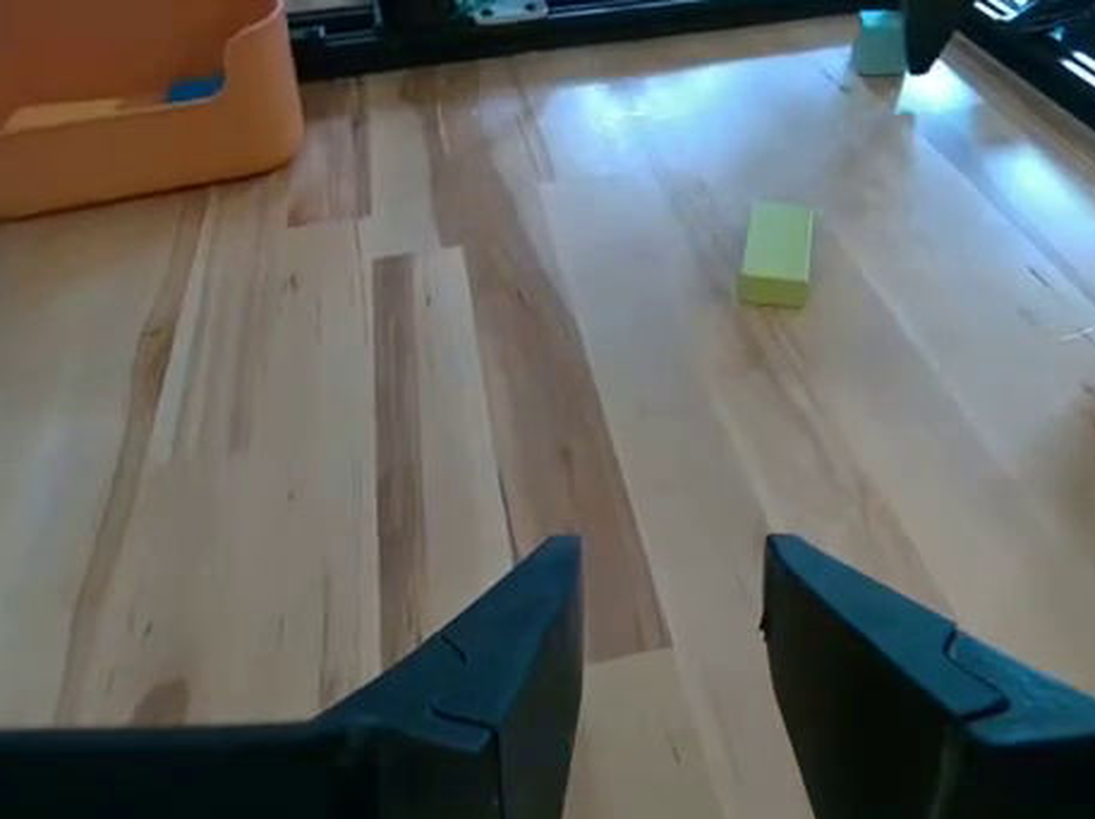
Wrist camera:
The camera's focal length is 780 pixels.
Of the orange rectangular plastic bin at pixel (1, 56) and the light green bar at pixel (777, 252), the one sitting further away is the orange rectangular plastic bin.
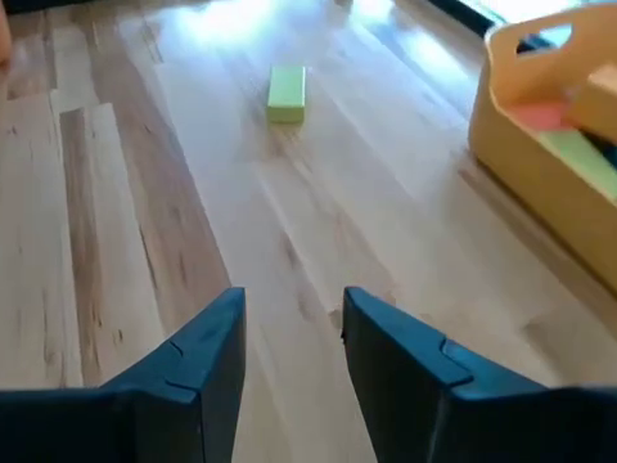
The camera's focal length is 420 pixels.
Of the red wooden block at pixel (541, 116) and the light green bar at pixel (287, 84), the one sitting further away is the light green bar.
